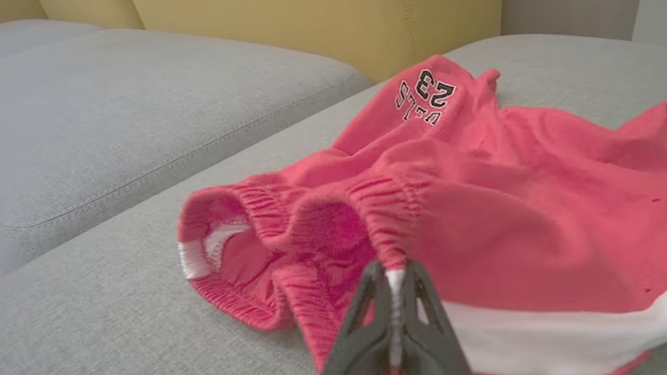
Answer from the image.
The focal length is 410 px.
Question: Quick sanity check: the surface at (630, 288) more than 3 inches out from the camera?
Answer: yep

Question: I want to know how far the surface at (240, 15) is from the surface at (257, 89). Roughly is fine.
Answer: A string stretched from the surface at (240, 15) to the surface at (257, 89) would measure 18 inches.

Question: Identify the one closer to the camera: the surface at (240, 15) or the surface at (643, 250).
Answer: In this photo, of the surface at (240, 15) and the surface at (643, 250), the one closer to the camera is the surface at (643, 250).

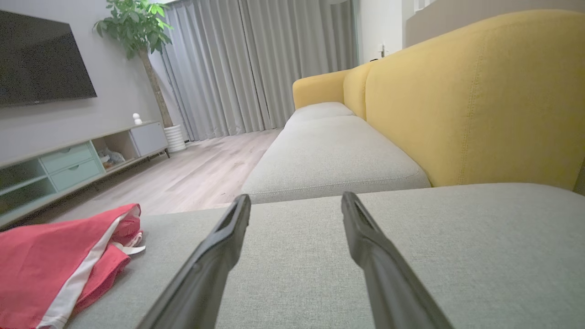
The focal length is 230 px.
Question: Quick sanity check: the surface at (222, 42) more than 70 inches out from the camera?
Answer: yep

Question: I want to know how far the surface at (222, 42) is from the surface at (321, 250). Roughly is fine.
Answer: A string stretched from the surface at (222, 42) to the surface at (321, 250) would measure 153 inches.

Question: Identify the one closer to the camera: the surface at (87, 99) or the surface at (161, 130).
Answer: In this photo, of the surface at (87, 99) and the surface at (161, 130), the one closer to the camera is the surface at (87, 99).

